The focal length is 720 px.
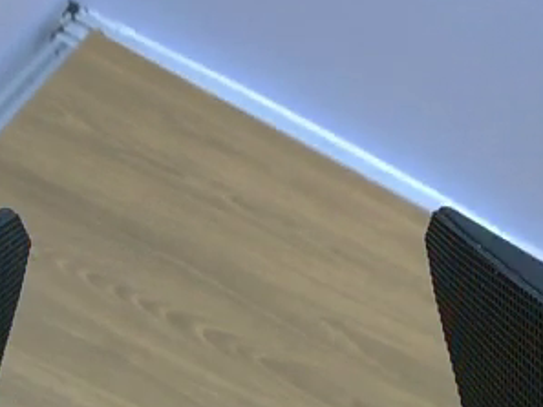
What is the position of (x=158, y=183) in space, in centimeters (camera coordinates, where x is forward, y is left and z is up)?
(73.1, 11.6, 2.1)

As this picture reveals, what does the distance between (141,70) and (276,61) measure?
0.529ft

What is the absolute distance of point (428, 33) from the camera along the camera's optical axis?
784 millimetres

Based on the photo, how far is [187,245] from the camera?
69.9 centimetres

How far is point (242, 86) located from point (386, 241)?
25.5 centimetres

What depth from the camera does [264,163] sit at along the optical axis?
82.7 centimetres

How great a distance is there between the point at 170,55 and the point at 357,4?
0.235 m

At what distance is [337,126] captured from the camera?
2.932 ft

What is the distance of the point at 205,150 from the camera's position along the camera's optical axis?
0.796m

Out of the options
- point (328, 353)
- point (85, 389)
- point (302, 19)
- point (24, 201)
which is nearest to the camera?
point (85, 389)

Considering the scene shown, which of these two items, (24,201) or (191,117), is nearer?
(24,201)

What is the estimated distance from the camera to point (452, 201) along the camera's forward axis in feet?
3.051

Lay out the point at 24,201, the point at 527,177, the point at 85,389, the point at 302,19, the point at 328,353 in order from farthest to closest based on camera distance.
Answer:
the point at 527,177 → the point at 302,19 → the point at 328,353 → the point at 24,201 → the point at 85,389

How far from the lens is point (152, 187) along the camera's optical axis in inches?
28.52

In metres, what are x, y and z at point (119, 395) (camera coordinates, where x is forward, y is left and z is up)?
(0.574, 0.120, -0.150)

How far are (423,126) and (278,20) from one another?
218 millimetres

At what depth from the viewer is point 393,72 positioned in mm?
826

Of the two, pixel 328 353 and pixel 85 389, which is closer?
pixel 85 389

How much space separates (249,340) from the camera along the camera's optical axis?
663mm

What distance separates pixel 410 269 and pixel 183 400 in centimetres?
33.7

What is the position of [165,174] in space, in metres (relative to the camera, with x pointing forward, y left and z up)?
(0.743, 0.111, 0.031)

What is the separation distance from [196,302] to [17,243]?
52.3 cm

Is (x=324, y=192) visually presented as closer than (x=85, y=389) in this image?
No
